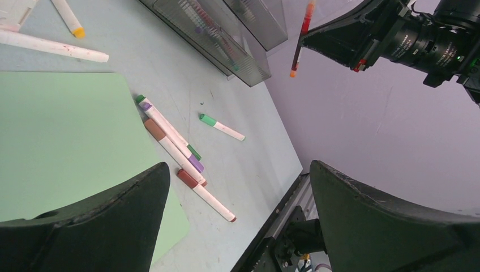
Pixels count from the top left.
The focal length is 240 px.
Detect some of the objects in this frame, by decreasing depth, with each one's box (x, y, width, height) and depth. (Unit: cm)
1. metal mesh organizer: [223, 0, 65, 51]; 43.7 cm
2. white marker: [199, 114, 47, 27]; 42.2 cm
3. metal mesh organizer: [140, 0, 131, 87]; 37.7 cm
4. purple marker: [187, 154, 17, 19]; 34.7 cm
5. white marker: [177, 169, 60, 54]; 32.6 cm
6. white marker: [144, 119, 63, 67]; 31.6 cm
7. green marker: [135, 95, 67, 66]; 31.5 cm
8. white marker: [142, 103, 62, 70]; 30.9 cm
9. yellow marker: [72, 28, 13, 11]; 27.4 cm
10. white marker: [51, 0, 34, 39]; 26.9 cm
11. white marker: [0, 29, 109, 33]; 24.5 cm
12. green paper sheet: [0, 72, 189, 192]; 22.7 cm

